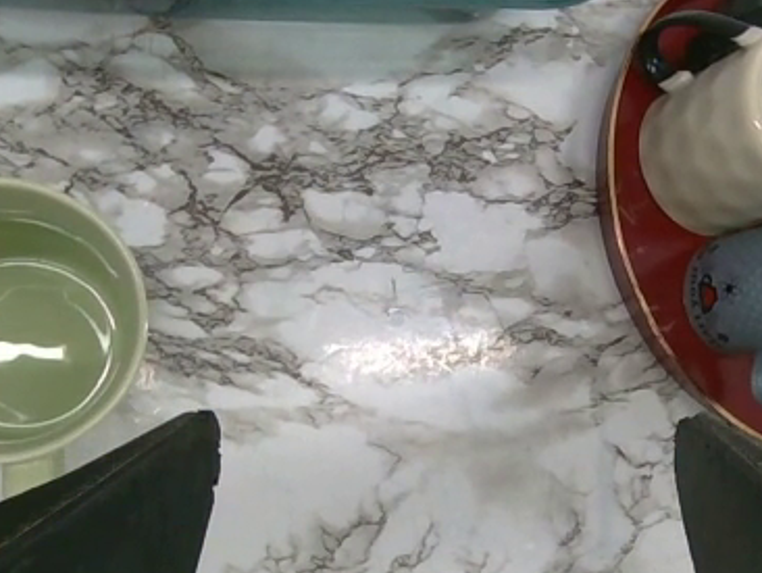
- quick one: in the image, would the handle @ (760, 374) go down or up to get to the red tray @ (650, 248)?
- up
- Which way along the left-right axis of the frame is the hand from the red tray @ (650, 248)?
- left
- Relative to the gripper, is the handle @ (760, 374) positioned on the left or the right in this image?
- right
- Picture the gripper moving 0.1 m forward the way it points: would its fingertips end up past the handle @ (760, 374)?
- no
